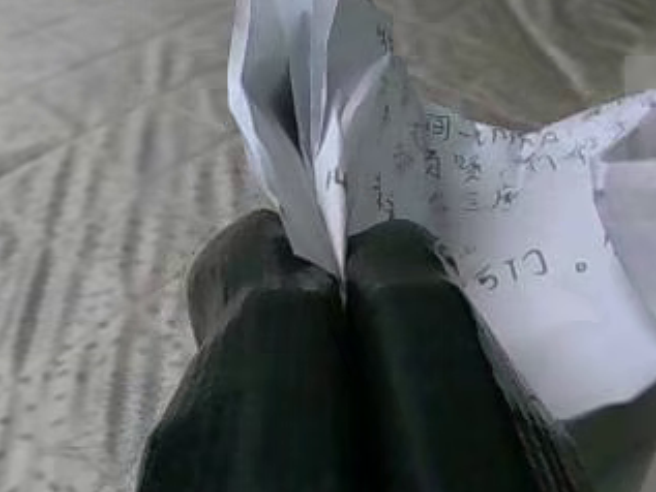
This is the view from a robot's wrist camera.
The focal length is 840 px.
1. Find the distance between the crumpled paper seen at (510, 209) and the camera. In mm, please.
Depth: 129mm.
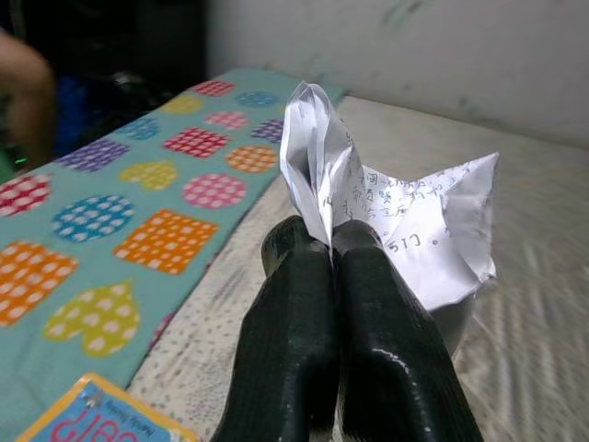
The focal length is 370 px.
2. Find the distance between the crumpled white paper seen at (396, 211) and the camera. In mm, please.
Depth: 132mm.
